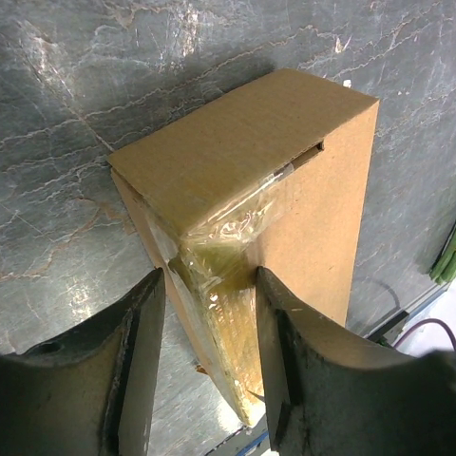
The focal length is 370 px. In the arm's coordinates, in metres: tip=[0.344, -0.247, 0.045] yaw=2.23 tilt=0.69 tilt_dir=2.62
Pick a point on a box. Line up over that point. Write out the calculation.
Box: at (253, 180)
Where the gripper would land: (208, 277)
Error right in the image ≈ 0.007 m
Error up in the image ≈ 0.048 m
Image right, in the arm's axes = (cos(yaw), sin(yaw)) = (cos(2.23), sin(2.23)) = (-0.612, 0.790)
Image up, in the arm's axes = (-sin(yaw), cos(yaw)) = (-0.790, -0.612)
Move = error right × image right + error up × image up = 0.007 × (-0.612, 0.790) + 0.048 × (-0.790, -0.612) = (-0.042, -0.024) m
Target = tip + move = (0.344, -0.247) + (-0.042, -0.024) = (0.302, -0.271) m
Distance to move = √((-0.042)² + (-0.024)²) = 0.048 m
Already lined up (within 0.02 m)? 0.048 ≥ 0.02, so no
